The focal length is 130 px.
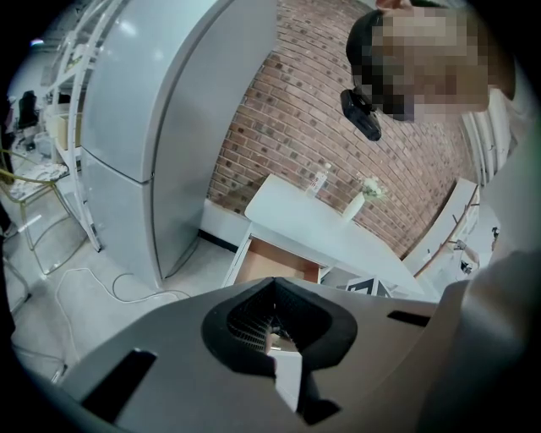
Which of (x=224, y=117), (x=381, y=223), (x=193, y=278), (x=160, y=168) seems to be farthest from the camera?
(x=381, y=223)

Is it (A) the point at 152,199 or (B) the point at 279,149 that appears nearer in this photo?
(A) the point at 152,199

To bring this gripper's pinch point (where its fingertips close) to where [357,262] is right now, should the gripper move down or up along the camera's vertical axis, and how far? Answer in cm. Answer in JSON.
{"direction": "down", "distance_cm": 10.4}

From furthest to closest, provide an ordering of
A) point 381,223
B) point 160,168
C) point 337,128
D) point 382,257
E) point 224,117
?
point 381,223
point 337,128
point 382,257
point 224,117
point 160,168

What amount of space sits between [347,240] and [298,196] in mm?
318

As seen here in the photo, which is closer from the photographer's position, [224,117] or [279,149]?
[224,117]

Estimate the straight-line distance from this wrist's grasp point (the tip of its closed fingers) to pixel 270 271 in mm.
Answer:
387

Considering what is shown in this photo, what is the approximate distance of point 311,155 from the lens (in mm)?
735

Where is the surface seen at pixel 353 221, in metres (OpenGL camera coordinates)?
(0.651, -0.041, -0.917)

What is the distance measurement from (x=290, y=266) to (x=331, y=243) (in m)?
0.202

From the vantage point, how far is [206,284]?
0.754 m

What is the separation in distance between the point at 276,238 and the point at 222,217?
2.258 feet

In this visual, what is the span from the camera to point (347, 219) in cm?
74.8

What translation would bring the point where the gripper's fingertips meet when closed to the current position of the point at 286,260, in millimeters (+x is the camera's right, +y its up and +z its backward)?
(44, -108, -343)

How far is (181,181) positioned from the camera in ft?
1.506

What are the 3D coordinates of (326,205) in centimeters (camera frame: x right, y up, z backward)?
(38.2, 7.6, -84.9)

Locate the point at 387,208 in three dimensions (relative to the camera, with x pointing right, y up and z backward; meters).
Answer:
(0.969, 0.063, -0.856)

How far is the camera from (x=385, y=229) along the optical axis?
0.950 metres

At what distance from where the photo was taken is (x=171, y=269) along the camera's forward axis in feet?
2.164

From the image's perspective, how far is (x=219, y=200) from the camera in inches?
35.78

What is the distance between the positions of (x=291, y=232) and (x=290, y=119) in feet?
2.294

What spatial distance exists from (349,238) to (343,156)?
1.749 feet

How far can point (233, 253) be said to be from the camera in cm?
106.2

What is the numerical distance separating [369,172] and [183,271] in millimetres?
1461

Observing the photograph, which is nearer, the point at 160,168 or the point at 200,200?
the point at 160,168

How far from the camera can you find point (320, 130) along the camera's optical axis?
0.661 meters

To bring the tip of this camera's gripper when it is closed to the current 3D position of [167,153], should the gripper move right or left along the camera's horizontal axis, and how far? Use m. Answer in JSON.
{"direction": "left", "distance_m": 0.327}
